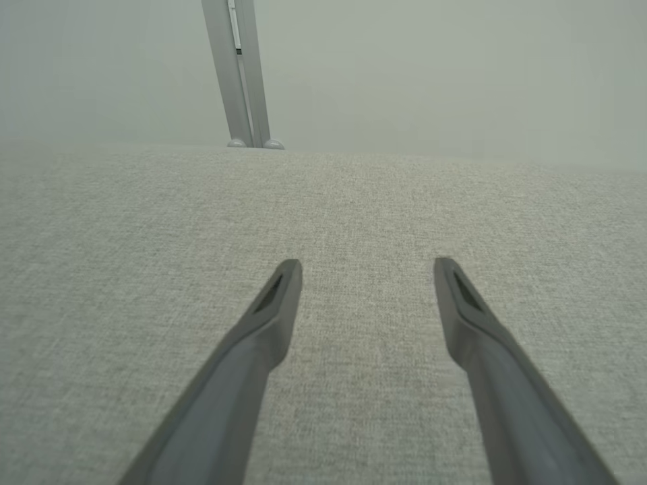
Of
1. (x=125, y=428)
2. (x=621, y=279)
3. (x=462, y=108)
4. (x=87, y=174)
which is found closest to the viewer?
(x=125, y=428)

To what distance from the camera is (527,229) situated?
0.192 meters

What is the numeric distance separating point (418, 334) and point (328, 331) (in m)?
0.037

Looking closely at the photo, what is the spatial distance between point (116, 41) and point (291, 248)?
606mm

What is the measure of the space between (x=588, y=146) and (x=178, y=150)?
669 mm

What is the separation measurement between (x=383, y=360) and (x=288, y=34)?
0.553 m

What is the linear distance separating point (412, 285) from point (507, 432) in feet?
0.327

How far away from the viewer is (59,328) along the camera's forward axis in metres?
0.145

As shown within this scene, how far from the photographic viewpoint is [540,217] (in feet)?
0.663

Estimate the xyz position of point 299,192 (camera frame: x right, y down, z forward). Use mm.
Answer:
(-15, -34, 230)

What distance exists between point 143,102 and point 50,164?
1.337 feet

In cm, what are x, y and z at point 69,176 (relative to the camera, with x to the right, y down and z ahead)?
(-18.9, -4.9, 26.2)

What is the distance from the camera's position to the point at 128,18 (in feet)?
1.787

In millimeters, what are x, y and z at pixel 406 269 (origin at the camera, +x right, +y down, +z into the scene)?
(42, 14, 166)

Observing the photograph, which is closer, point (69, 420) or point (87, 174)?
point (69, 420)

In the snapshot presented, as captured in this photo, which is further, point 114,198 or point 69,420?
point 114,198

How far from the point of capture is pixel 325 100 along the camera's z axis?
22.90 inches

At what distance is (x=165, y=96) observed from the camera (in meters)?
0.615

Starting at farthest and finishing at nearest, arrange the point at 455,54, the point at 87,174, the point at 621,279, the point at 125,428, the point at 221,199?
the point at 455,54 > the point at 87,174 > the point at 221,199 > the point at 621,279 > the point at 125,428

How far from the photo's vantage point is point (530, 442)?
0.179 feet

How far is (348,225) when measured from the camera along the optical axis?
0.197m

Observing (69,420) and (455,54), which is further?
(455,54)

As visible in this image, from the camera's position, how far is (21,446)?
0.110 meters
